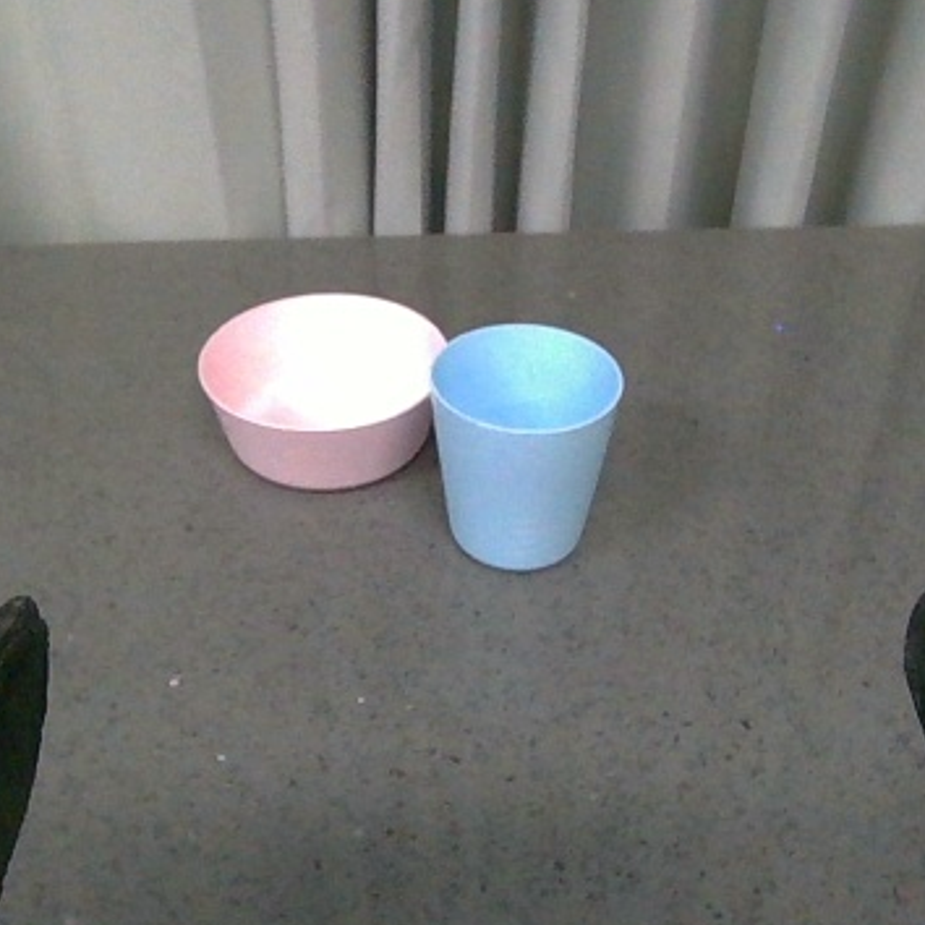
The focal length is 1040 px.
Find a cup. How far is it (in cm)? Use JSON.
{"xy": [529, 395], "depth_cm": 45.7}
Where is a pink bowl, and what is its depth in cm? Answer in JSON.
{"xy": [320, 377], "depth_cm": 55.1}
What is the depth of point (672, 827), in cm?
33.7
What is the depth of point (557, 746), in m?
0.365
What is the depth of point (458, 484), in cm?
42.4
